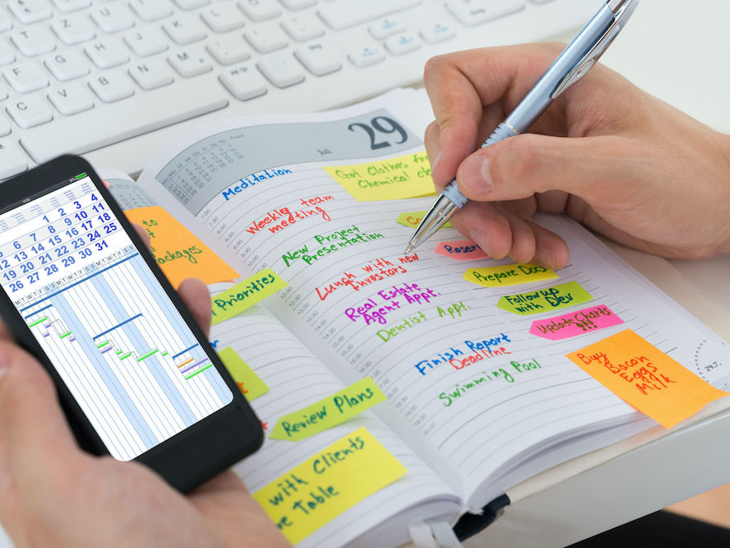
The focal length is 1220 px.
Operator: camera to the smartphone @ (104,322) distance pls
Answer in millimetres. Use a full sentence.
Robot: The smartphone @ (104,322) has a depth from the camera of 434 mm.
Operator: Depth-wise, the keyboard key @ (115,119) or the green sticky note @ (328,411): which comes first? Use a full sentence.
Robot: The keyboard key @ (115,119) and the green sticky note @ (328,411) differ in depth, and the closer of them is the green sticky note.
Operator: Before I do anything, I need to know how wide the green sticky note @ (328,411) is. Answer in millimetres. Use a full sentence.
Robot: The green sticky note @ (328,411) has a width of 11 mm.
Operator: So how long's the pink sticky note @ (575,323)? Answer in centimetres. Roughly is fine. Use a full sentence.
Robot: Tip to tip, the pink sticky note @ (575,323) measures about 4 cm.
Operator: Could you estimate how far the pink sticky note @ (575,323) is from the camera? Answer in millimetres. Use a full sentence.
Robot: The pink sticky note @ (575,323) is at a depth of 506 mm.
